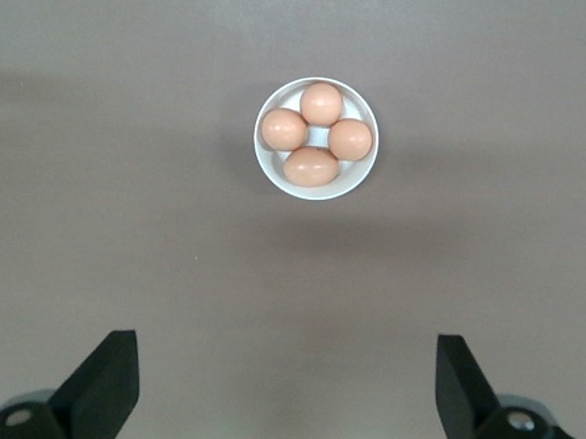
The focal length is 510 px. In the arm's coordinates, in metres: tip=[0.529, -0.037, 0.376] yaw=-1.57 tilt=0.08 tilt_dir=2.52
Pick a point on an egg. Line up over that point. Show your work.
Egg: at (312, 167)
Going straight down, the gripper lands at: (326, 159)
Offset right in the picture ≈ -0.013 m
Offset up in the picture ≈ -0.007 m
Picture right, in the arm's axes = (cos(yaw), sin(yaw)) = (cos(-1.57), sin(-1.57)) = (0.001, -1.000)
Picture up, in the arm's axes = (-sin(yaw), cos(yaw)) = (1.000, 0.001)
Move = offset right · picture right + offset up · picture up = -0.013 · (0.001, -1.000) + (-0.007) · (1.000, 0.001) = (-0.007, 0.013) m
Target = tip + move = (0.529, -0.037) + (-0.007, 0.013) = (0.522, -0.024) m
Length of the move = √((-0.007)² + 0.013²) = 0.015 m
Lined up to begin with (within 0.02 m)? 0.015 < 0.02, so yes
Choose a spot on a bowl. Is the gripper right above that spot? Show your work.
Bowl: at (288, 95)
Going straight down, the gripper lands at: (326, 159)
Offset right in the picture ≈ -0.037 m
Offset up in the picture ≈ 0.061 m
Picture right, in the arm's axes = (cos(yaw), sin(yaw)) = (cos(-1.57), sin(-1.57)) = (0.001, -1.000)
Picture up, in the arm's axes = (-sin(yaw), cos(yaw)) = (1.000, 0.001)
Move = offset right · picture right + offset up · picture up = -0.037 · (0.001, -1.000) + 0.061 · (1.000, 0.001) = (0.061, 0.037) m
Target = tip + move = (0.529, -0.037) + (0.061, 0.037) = (0.590, 0.000) m
Length of the move = √(0.061² + 0.037²) = 0.071 m
Lined up (within 0.02 m)? 0.071 ≥ 0.02, so no
